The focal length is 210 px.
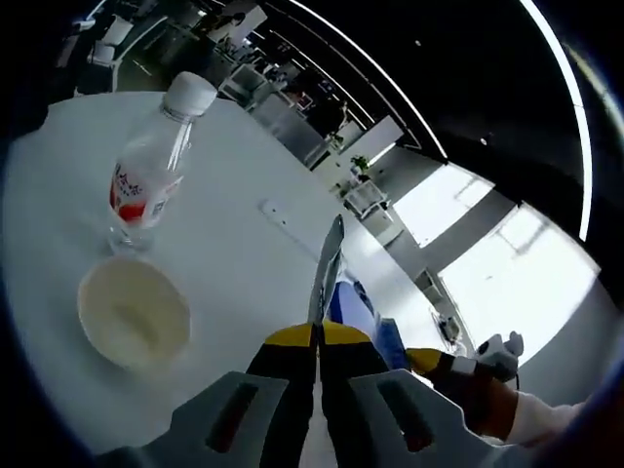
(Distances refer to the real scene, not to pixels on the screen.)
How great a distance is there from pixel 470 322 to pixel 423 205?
2557 mm

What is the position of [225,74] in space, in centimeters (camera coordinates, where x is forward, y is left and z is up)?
(214.3, 135.8, 231.2)

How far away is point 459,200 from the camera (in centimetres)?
302.9

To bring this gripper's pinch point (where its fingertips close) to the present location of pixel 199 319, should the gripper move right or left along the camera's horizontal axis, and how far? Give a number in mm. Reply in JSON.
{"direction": "left", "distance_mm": 118}

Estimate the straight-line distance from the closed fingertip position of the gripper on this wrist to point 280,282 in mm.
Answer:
200

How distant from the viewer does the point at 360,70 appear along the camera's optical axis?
403.6 cm

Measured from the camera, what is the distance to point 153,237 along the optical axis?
0.180 meters

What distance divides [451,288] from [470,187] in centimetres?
201.4

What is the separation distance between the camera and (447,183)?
355.2 centimetres

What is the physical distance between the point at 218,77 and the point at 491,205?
4553mm

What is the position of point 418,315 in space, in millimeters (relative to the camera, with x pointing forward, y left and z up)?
(877, -501, -415)

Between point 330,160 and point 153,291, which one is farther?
point 330,160

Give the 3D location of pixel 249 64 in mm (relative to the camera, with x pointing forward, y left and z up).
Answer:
(1978, 928, 2248)

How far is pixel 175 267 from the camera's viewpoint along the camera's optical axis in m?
0.186

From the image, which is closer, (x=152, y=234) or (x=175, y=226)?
(x=152, y=234)

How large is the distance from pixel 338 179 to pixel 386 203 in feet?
3.264

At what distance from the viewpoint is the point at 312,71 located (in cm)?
252.5

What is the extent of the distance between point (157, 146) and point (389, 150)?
6.839 metres

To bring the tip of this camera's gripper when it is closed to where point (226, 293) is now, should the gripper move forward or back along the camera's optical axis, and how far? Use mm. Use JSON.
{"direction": "forward", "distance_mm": 98}

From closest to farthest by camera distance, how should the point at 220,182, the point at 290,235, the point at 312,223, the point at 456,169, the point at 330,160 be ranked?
the point at 220,182 → the point at 290,235 → the point at 312,223 → the point at 330,160 → the point at 456,169

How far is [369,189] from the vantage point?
10.618ft

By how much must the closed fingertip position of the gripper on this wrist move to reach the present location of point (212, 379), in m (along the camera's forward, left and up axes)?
(0.010, 0.095, -0.086)

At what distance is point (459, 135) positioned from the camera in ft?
9.650

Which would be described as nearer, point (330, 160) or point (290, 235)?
point (290, 235)

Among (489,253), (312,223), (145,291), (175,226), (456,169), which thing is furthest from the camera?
(456,169)

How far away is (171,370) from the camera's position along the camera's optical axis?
0.112 metres

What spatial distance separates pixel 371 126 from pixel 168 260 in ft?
19.918
